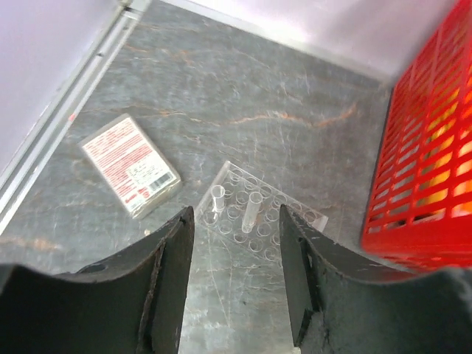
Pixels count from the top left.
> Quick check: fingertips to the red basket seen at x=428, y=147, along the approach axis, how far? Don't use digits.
one hundred one millimetres
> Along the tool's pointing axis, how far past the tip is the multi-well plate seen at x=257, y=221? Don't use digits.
one hundred two millimetres
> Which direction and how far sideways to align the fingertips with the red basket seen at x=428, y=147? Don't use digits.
right one hundred sixty-eight millimetres
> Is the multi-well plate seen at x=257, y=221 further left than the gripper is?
no
